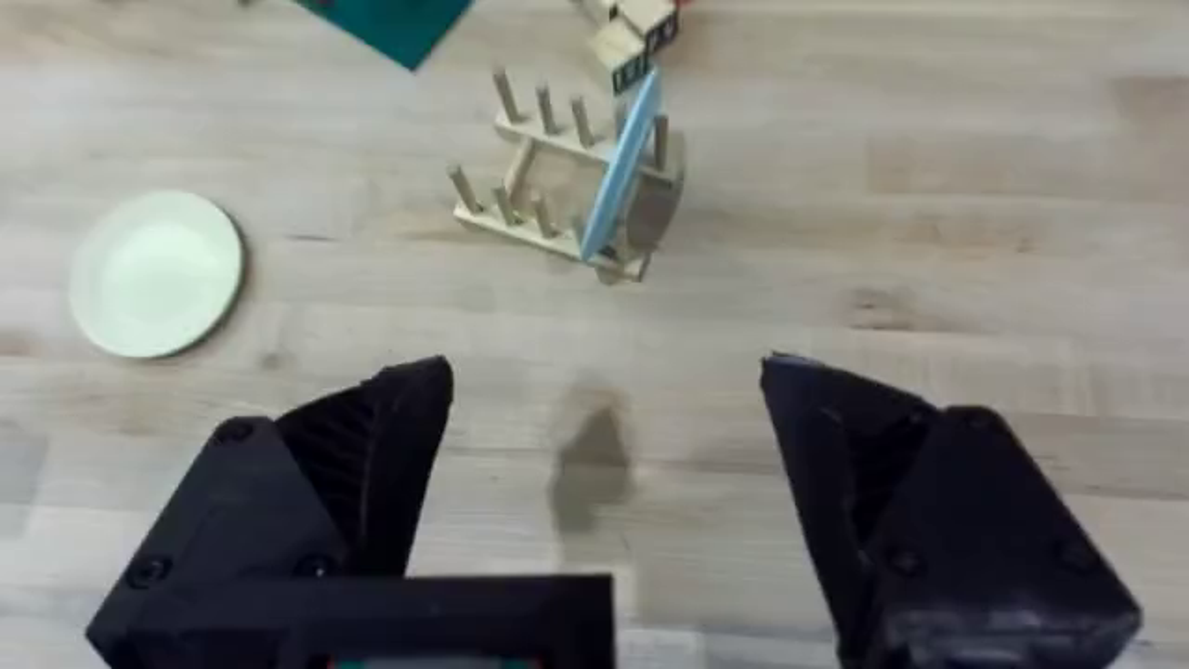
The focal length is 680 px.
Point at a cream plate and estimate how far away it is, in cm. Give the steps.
Location: (158, 261)
Edges: (71, 275), (240, 275)
Size in the image = 240 - 71 = 169 px
True size: about 11.9 cm
Distance from the camera = focal length * true size / size in the image = 680 * 11.9 / 169 = 47.9 cm
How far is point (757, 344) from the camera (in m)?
0.417
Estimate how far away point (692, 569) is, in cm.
38.8
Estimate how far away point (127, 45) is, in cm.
50.2
